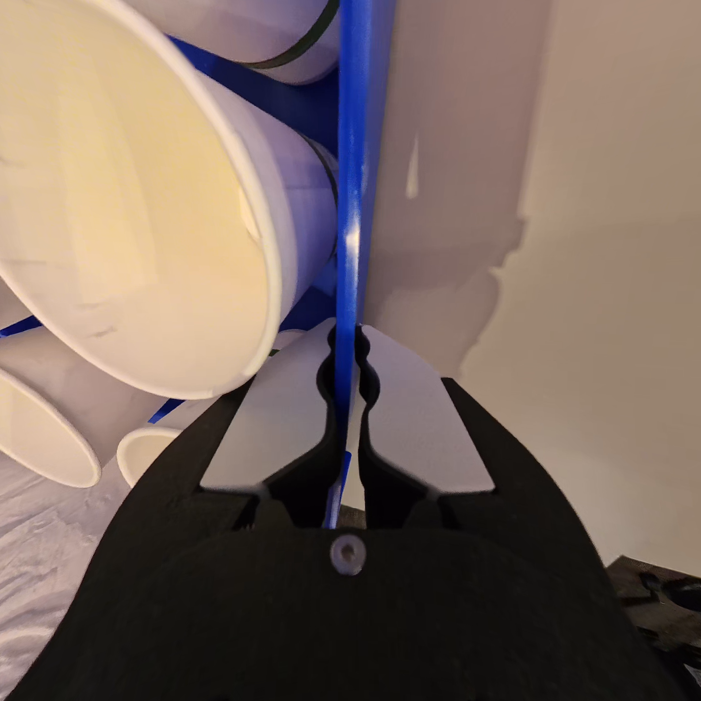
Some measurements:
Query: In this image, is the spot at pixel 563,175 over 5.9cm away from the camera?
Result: yep
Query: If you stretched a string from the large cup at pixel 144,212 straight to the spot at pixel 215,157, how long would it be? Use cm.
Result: Somewhere around 2.6cm.
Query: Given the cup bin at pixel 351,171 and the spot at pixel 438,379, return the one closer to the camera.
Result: The cup bin at pixel 351,171 is nearer the lens.
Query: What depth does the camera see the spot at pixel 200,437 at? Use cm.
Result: Roughly 7.3cm from the viewpoint.
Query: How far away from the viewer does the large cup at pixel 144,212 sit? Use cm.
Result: About 8.1cm from the camera.
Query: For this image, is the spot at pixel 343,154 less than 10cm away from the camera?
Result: yep
